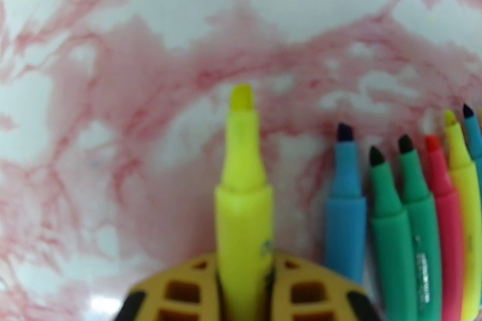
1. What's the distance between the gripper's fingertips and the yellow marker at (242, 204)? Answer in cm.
3.8 cm
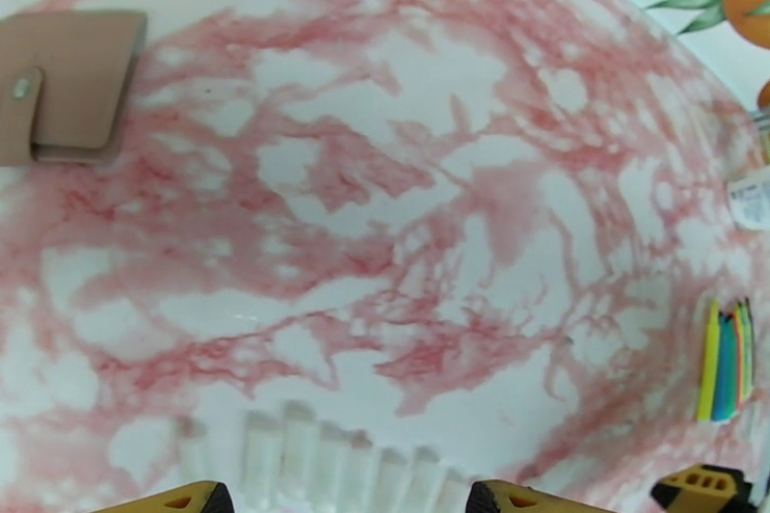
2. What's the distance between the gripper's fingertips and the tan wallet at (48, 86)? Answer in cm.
20.5 cm
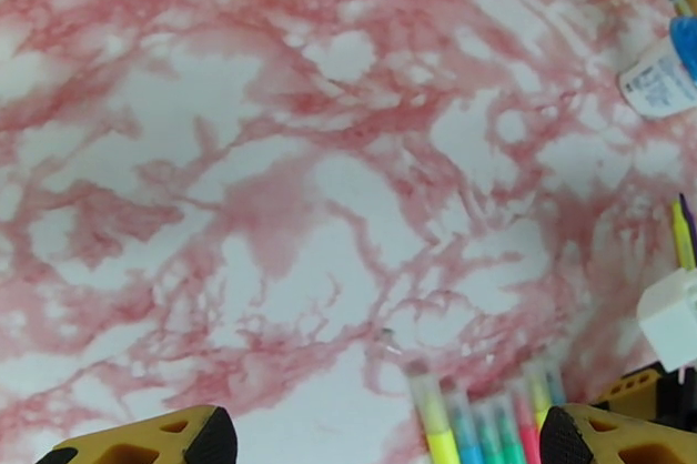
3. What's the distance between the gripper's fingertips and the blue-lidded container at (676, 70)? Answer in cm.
41.7 cm
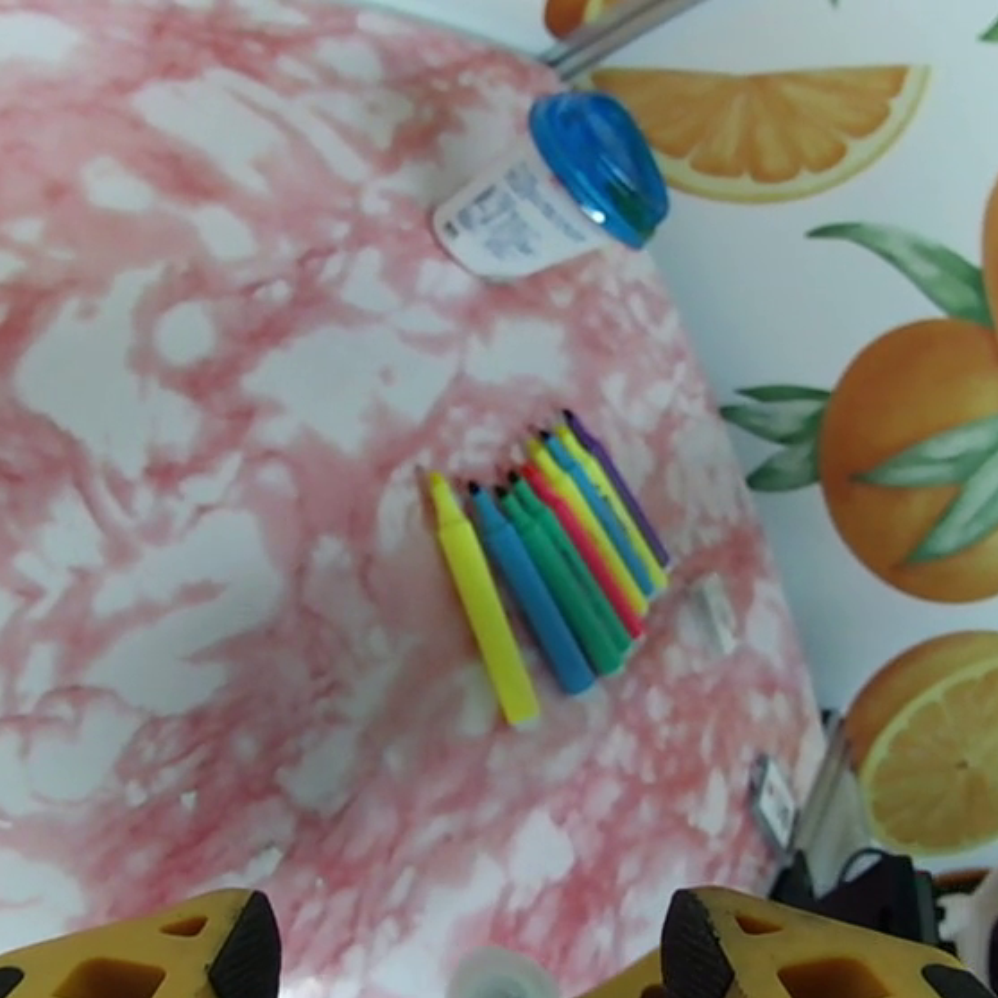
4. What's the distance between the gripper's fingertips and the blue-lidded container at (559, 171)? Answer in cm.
33.3 cm
